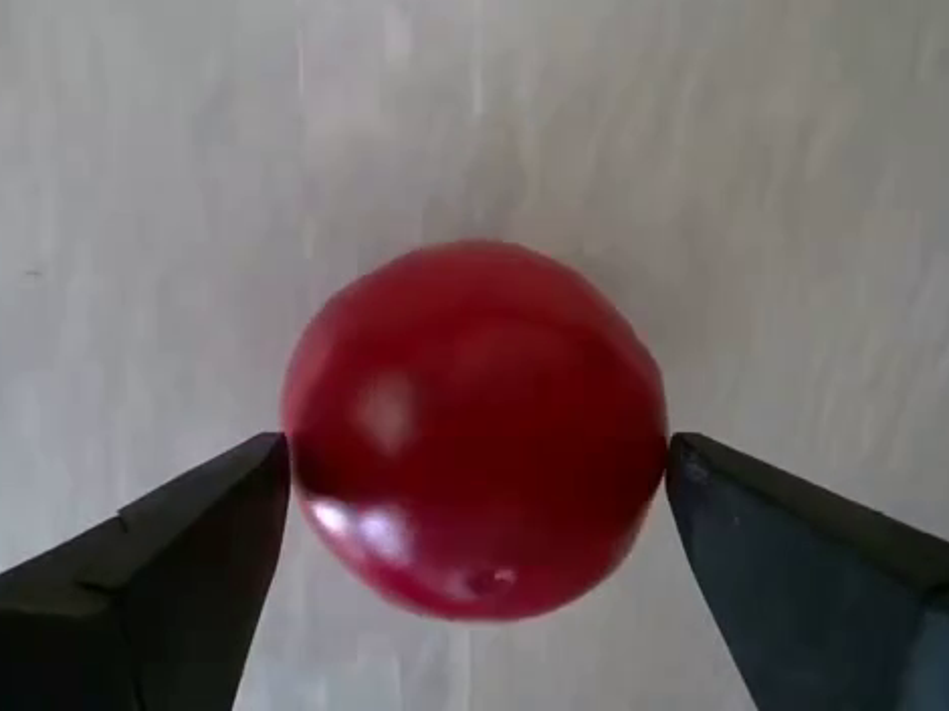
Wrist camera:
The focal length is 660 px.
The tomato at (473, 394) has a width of 0.06 m.
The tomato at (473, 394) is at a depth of 0.10 m.
